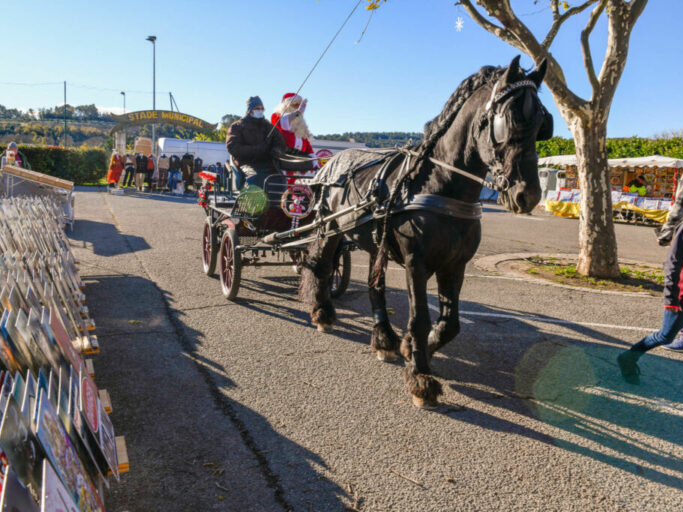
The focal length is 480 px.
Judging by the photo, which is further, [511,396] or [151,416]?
[511,396]

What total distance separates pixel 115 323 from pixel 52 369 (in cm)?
307

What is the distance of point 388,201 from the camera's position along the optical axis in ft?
12.6

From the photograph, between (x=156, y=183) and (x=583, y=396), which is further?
(x=156, y=183)

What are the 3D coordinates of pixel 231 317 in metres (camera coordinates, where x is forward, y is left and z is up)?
(5.43, 1.24, -0.69)

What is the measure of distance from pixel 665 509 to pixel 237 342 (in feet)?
11.4

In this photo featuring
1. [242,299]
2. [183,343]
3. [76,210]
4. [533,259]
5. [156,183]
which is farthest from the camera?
[156,183]

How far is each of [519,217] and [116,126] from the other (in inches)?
1094

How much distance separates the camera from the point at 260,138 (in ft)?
21.3

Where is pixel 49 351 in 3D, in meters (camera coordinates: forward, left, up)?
(2.29, 1.39, -0.46)

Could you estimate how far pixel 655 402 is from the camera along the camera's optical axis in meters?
3.88

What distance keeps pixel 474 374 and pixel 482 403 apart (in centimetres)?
55

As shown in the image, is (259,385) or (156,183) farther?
(156,183)

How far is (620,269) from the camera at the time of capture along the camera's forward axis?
29.7 feet

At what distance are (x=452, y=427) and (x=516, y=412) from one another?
23.4 inches

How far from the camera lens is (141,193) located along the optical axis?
24.1 meters

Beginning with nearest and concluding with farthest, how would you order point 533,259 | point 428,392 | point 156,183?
point 428,392 → point 533,259 → point 156,183

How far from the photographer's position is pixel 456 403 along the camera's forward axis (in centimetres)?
369

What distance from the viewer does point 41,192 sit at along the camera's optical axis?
10666 millimetres

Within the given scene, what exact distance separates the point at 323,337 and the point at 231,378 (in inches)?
51.2

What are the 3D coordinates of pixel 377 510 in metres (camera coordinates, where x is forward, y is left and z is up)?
(2.47, -0.18, -1.30)

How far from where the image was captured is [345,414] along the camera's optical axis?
11.2 ft

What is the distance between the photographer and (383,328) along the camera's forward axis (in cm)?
447
